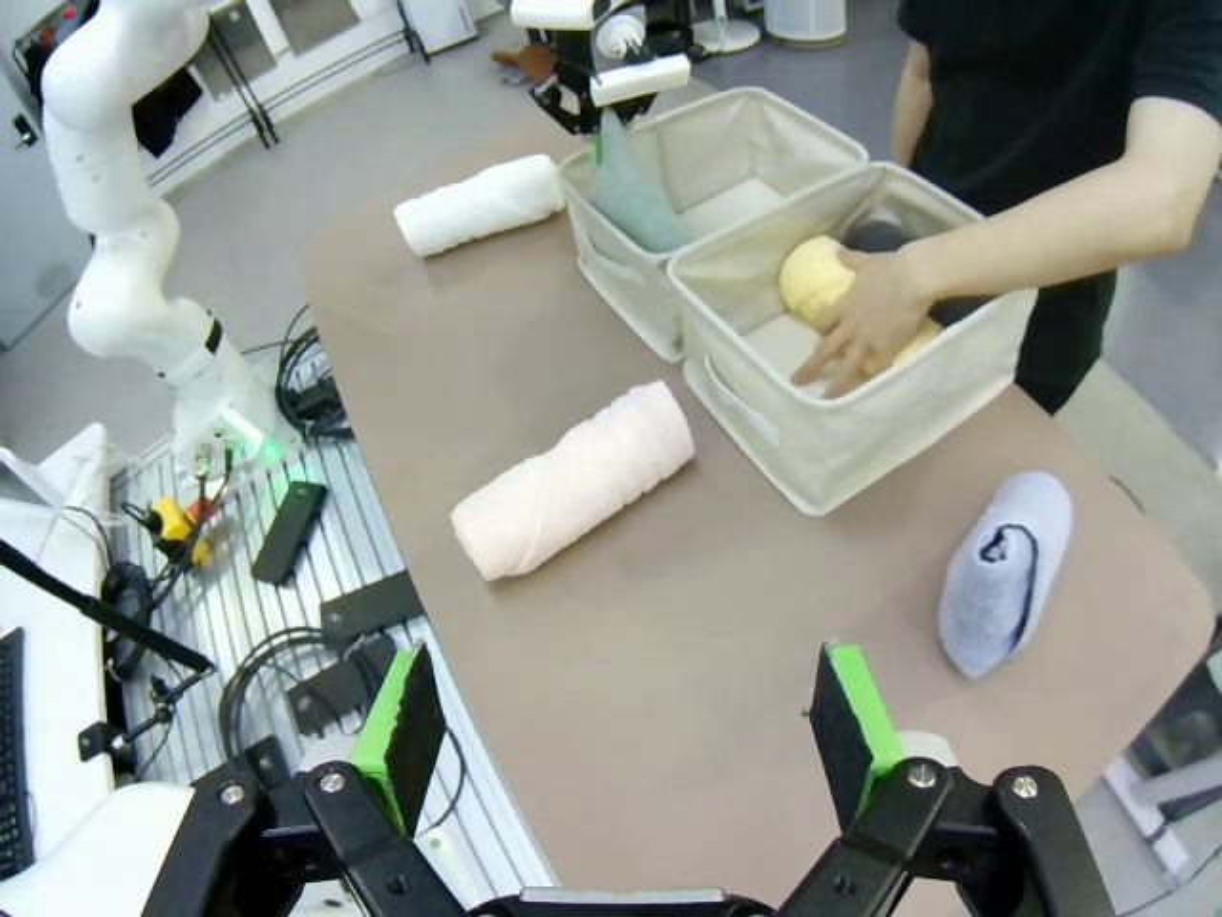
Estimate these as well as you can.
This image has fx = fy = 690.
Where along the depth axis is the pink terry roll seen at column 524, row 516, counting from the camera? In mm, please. Approx. 561 millimeters
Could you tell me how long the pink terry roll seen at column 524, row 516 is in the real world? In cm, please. Approx. 21.4 centimeters
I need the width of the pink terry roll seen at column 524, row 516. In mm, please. Approx. 73 millimeters
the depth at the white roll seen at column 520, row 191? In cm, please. Approx. 83.3 centimeters
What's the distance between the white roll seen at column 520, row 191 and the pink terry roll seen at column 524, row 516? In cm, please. Approx. 48.2 centimeters
